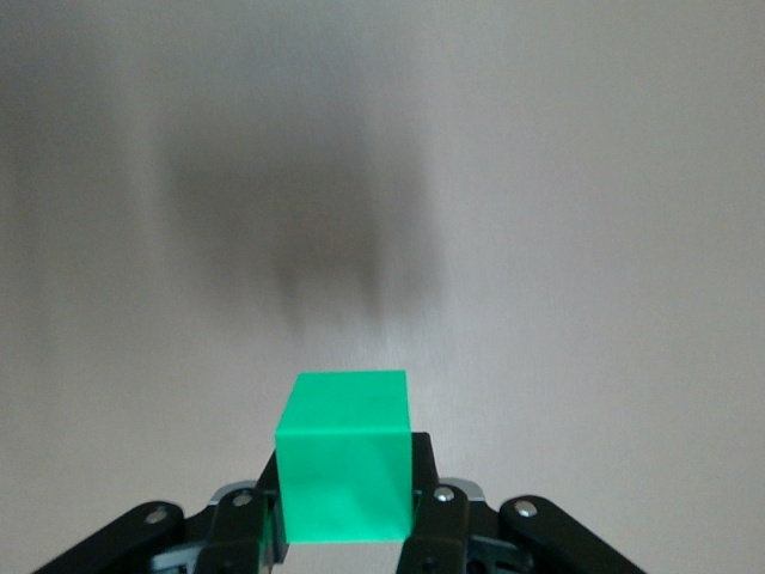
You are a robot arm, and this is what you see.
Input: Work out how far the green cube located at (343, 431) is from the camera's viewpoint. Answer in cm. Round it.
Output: 12 centimeters
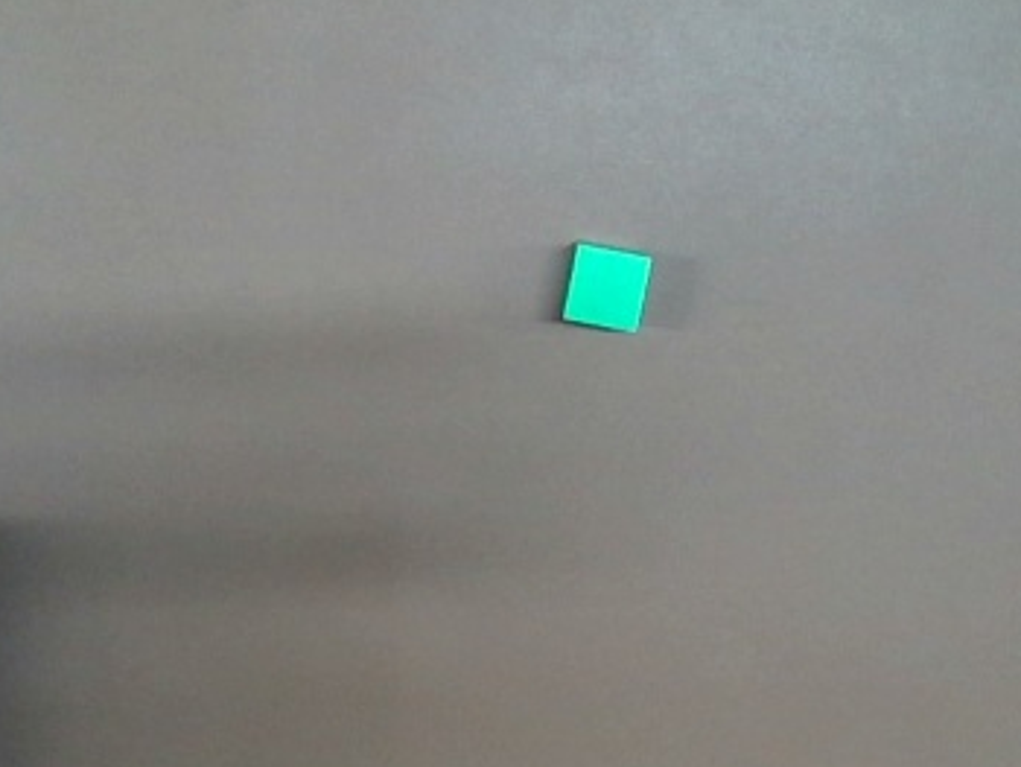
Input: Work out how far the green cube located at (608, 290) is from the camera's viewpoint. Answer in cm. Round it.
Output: 52 centimeters
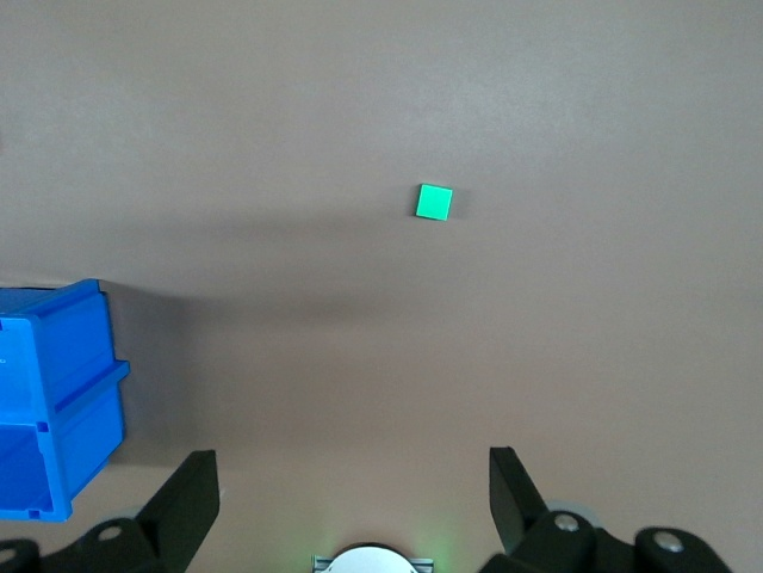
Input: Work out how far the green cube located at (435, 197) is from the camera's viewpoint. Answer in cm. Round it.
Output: 52 centimeters
